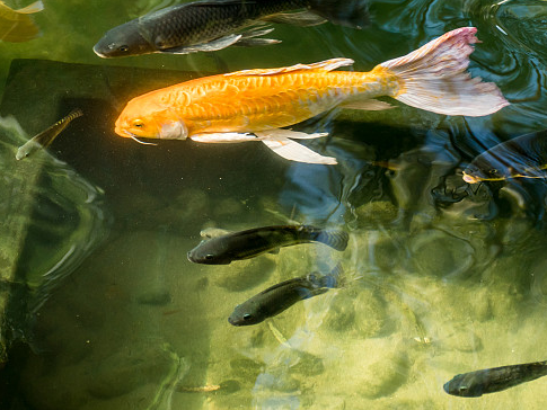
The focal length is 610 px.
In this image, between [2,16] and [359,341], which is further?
[2,16]

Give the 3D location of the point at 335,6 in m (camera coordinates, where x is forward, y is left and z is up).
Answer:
(3.25, -0.33, 1.06)

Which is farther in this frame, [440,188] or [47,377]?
[440,188]

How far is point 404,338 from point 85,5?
291 cm

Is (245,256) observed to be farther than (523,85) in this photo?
No

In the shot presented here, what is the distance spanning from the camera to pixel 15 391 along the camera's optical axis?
2785 mm

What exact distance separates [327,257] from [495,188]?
3.24ft

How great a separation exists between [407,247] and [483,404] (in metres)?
0.81

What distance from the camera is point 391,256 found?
323cm

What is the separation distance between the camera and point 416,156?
11.2 feet

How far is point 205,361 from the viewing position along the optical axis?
118 inches

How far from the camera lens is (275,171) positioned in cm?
341

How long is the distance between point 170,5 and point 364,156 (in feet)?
5.46

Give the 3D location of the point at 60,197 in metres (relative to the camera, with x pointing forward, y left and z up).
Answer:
(3.23, 1.16, 0.04)

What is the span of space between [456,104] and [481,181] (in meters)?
0.58

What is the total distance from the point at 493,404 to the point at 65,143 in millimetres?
2581

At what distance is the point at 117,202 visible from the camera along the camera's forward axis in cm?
326

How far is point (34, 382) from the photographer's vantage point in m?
2.81

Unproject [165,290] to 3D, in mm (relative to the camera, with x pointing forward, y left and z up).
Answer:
(3116, 560, -439)

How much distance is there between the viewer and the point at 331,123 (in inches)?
137

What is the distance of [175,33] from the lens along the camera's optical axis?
306 cm
